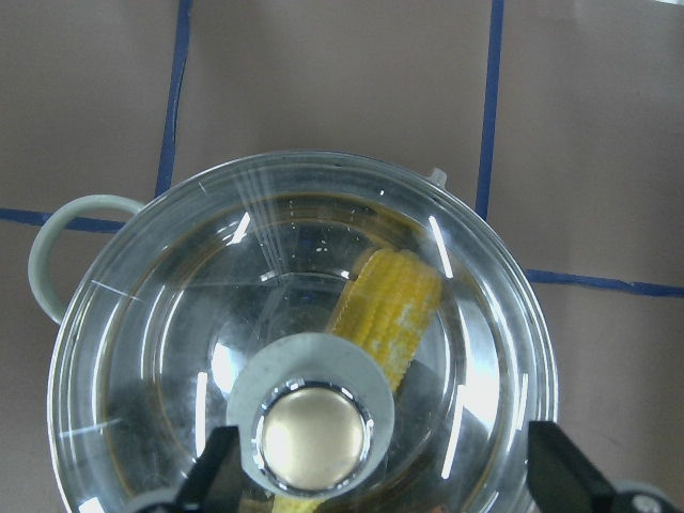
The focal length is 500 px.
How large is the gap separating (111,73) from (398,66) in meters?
0.217

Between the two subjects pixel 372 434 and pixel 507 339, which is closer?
pixel 372 434

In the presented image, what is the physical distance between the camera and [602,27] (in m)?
0.403

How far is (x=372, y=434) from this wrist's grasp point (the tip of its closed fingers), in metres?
0.026

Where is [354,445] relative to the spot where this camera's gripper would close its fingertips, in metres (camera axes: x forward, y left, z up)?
(0.021, 0.008, -0.011)

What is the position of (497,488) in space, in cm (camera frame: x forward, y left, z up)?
(25.6, -7.9, -12.0)

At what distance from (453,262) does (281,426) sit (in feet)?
0.435

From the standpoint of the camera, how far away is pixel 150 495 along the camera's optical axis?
9.88 inches

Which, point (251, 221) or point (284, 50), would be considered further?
point (284, 50)

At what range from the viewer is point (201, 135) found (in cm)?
37.5

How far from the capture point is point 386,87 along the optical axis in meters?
0.387

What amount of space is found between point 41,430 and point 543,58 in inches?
18.82

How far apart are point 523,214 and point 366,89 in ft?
0.518

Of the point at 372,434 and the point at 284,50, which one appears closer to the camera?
the point at 372,434

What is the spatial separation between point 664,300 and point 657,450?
0.398 ft

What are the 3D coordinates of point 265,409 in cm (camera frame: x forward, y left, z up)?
(17.9, 2.8, -5.5)

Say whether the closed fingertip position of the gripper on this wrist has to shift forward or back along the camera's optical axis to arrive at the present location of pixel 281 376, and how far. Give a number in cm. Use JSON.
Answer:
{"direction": "forward", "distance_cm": 3.0}

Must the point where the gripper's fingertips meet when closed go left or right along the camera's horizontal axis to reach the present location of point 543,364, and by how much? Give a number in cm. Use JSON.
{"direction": "right", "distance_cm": 8.8}

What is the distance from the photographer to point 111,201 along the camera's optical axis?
0.248m

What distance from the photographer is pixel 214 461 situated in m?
0.124

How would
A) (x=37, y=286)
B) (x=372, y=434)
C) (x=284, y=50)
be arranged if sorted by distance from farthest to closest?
1. (x=284, y=50)
2. (x=37, y=286)
3. (x=372, y=434)

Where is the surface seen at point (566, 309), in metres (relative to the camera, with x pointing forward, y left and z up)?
(0.396, -0.177, -0.042)

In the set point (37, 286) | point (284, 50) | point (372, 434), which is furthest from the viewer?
point (284, 50)

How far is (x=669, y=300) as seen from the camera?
1.323 feet

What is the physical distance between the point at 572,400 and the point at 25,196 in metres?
0.446

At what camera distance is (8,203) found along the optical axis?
362mm

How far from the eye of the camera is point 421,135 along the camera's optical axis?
1.274ft
